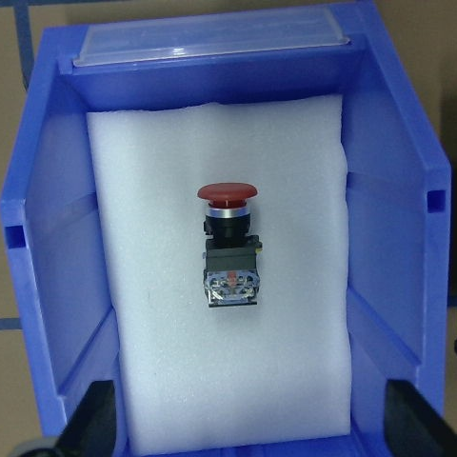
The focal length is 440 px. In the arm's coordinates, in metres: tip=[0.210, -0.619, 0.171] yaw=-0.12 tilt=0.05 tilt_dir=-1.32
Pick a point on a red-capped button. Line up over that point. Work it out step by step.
Red-capped button: pixel (222, 194)
Spot straight below the gripper: (236, 287)
Gap right in the image ≈ -0.008 m
Gap up in the image ≈ 0.061 m
Image right, in the arm's axes = (cos(yaw), sin(yaw)) = (cos(-0.12), sin(-0.12)) = (0.993, -0.120)
Image up, in the arm's axes = (-sin(yaw), cos(yaw)) = (0.120, 0.993)
Move = gap right × image right + gap up × image up = -0.008 × (0.993, -0.120) + 0.061 × (0.120, 0.993) = (-0.001, 0.062) m
New position = tip + move = (0.210, -0.619) + (-0.001, 0.062) = (0.209, -0.557) m
Distance to move = √((-0.001)² + 0.062²) = 0.062 m
Lined up already (within 0.02 m)? 0.062 ≥ 0.02, so no
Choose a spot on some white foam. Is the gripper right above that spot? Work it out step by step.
White foam: pixel (239, 375)
Spot straight below the gripper: (236, 287)
Gap right in the image ≈ 0.002 m
Gap up in the image ≈ -0.078 m
Image right, in the arm's axes = (cos(yaw), sin(yaw)) = (cos(-0.12), sin(-0.12)) = (0.993, -0.120)
Image up, in the arm's axes = (-sin(yaw), cos(yaw)) = (0.120, 0.993)
Move = gap right × image right + gap up × image up = 0.002 × (0.993, -0.120) + (-0.078) × (0.120, 0.993) = (-0.007, -0.078) m
New position = tip + move = (0.210, -0.619) + (-0.007, -0.078) = (0.203, -0.697) m
Distance to move = √((-0.007)² + (-0.078)²) = 0.078 m
Lined up (within 0.02 m)? 0.078 ≥ 0.02, so no
